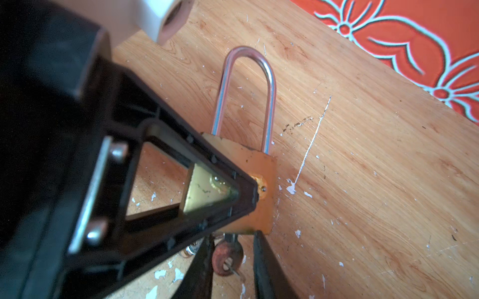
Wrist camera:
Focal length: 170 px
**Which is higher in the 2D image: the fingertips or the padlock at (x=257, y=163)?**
the padlock at (x=257, y=163)

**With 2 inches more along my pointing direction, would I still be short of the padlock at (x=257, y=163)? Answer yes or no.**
no

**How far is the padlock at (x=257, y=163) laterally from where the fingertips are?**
right 0.6 inches

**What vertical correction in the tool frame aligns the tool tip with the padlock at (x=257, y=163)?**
up 1.3 inches

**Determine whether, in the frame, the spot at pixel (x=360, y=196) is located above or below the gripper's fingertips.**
above

